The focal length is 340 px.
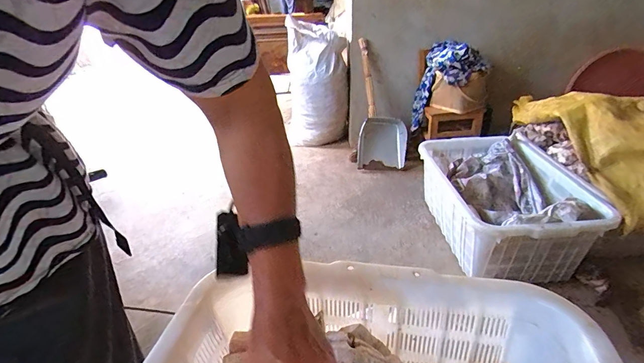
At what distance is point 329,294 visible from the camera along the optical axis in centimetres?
42.5

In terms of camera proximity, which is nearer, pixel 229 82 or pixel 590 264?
pixel 229 82

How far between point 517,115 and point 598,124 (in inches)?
18.66

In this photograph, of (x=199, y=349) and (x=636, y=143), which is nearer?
(x=199, y=349)

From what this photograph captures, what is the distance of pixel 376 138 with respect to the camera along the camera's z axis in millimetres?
1828

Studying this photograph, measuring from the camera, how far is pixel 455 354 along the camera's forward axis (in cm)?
43.5

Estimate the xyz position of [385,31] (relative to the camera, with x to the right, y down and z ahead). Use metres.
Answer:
(0.329, -0.774, 1.741)

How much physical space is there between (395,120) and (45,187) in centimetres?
162.3

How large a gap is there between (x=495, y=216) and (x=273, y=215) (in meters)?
0.99

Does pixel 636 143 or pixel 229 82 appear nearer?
pixel 229 82

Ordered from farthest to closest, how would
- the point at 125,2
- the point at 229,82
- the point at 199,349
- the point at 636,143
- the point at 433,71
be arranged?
the point at 433,71 > the point at 636,143 > the point at 199,349 > the point at 229,82 > the point at 125,2

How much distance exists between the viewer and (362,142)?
1.81 metres

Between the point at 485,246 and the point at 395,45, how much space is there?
3.951 feet

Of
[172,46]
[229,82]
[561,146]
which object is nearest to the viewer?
[172,46]

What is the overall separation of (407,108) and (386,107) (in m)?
0.12

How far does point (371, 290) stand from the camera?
41.1 cm

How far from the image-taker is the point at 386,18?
1728 millimetres

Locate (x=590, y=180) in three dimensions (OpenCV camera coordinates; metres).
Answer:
(0.851, -0.003, 1.045)

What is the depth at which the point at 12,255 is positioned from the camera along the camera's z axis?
0.32 m

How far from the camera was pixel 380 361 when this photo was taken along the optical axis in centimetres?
40.5

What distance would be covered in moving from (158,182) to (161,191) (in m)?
0.05

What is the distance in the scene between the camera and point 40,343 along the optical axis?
354mm

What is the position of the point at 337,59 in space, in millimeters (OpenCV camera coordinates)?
(85, -642, 1794)
